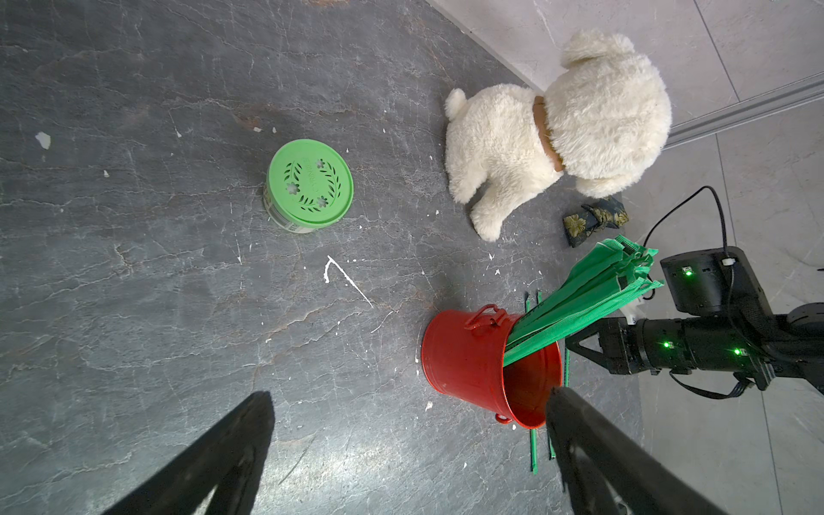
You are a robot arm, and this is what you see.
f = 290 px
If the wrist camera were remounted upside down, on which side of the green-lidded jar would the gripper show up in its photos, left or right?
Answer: left
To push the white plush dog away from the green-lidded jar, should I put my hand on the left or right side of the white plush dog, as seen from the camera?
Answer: left
